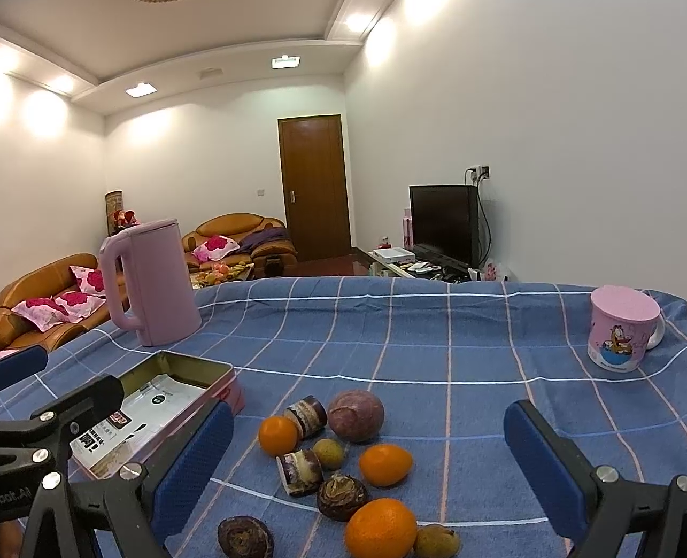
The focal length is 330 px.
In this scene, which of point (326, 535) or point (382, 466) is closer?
point (326, 535)

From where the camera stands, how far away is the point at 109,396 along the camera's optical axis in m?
0.118

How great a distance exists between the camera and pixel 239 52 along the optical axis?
116.98 inches

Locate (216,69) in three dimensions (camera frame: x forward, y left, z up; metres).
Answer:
(3.366, 1.668, 2.710)

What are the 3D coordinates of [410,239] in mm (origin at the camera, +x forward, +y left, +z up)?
(2562, -531, 316)

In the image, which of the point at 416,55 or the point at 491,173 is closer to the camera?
the point at 491,173

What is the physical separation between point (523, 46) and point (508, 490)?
5.497ft

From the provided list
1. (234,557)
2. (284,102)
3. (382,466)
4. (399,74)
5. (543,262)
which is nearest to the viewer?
(234,557)

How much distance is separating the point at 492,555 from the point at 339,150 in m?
4.777

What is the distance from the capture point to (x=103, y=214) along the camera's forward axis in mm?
3633

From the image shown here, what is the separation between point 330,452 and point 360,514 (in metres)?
0.080

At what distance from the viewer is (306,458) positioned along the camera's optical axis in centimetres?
22.3

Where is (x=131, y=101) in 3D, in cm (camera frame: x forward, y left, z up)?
(345.4, 304.7, 258.3)

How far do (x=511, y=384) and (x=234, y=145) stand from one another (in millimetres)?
4594

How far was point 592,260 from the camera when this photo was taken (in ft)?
3.258

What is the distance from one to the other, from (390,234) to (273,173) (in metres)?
2.008

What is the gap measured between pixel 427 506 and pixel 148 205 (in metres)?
4.851

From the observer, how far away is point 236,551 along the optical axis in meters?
0.147

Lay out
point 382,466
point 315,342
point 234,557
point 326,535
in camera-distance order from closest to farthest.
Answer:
point 234,557, point 326,535, point 382,466, point 315,342

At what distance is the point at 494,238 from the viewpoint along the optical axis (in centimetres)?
165.4

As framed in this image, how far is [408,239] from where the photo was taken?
2512mm

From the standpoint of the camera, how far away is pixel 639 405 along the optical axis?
0.741 feet

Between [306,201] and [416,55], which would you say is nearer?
[416,55]
